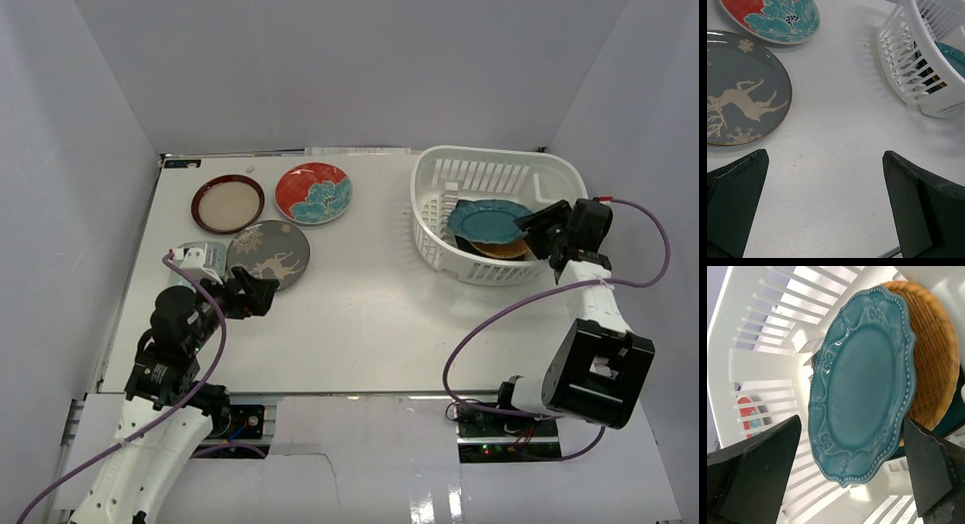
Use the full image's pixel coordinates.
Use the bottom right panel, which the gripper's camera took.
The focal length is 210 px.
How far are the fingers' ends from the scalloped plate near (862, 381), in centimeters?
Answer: 6.0 centimeters
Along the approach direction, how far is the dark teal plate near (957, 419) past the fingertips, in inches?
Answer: 1.6 inches
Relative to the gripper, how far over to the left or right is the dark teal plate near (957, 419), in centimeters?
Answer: 10.8 centimeters right
